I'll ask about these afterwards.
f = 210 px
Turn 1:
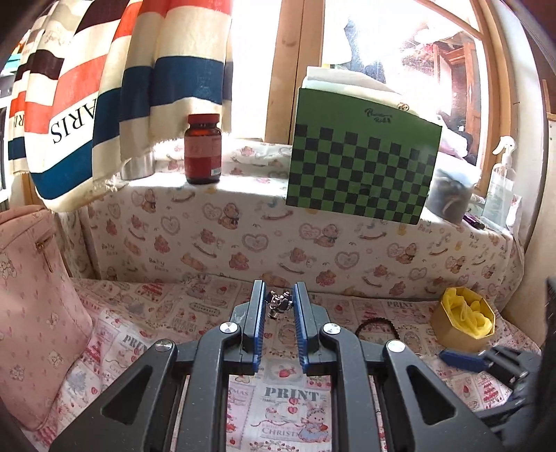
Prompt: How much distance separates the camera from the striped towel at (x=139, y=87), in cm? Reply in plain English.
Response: The striped towel at (x=139, y=87) has a depth from the camera of 16.4 cm.

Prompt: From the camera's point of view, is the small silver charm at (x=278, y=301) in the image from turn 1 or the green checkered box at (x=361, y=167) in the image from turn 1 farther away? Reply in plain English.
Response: Comparing how far the green checkered box at (x=361, y=167) in the image from turn 1 and the small silver charm at (x=278, y=301) in the image from turn 1 are from the camera, the farther is the green checkered box.

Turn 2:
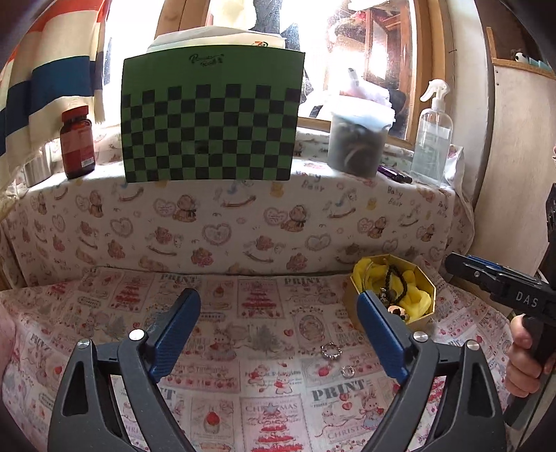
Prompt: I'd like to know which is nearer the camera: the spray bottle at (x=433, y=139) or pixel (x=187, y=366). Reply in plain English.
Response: Of the spray bottle at (x=433, y=139) and pixel (x=187, y=366), the lower depth value goes to pixel (x=187, y=366).

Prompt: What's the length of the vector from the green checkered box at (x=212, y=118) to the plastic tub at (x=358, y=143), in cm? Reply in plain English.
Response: The 3D distance between the green checkered box at (x=212, y=118) and the plastic tub at (x=358, y=143) comes to 18.3 cm.

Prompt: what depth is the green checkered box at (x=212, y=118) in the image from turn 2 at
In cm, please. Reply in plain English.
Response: From the lens, the green checkered box at (x=212, y=118) in the image from turn 2 is about 16.3 cm away.

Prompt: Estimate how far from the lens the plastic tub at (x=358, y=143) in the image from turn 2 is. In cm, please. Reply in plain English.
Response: As far as I can tell, the plastic tub at (x=358, y=143) in the image from turn 2 is 24.5 cm from the camera.

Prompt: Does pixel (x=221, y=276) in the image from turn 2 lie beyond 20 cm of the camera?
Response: yes

